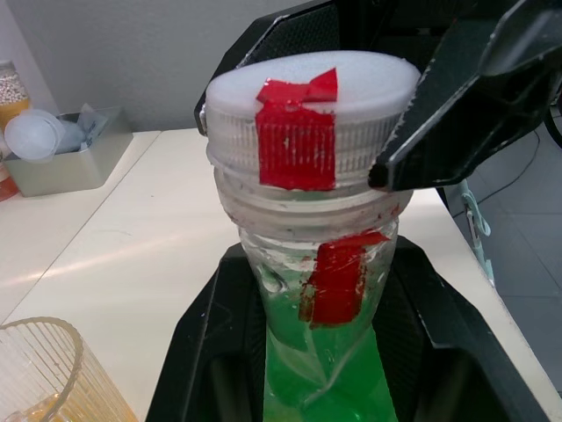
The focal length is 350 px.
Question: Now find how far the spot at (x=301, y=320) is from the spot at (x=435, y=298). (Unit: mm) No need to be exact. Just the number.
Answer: 25

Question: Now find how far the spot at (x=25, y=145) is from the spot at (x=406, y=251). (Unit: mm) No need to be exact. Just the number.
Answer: 477

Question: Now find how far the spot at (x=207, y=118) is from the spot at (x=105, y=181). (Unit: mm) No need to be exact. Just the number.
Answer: 484

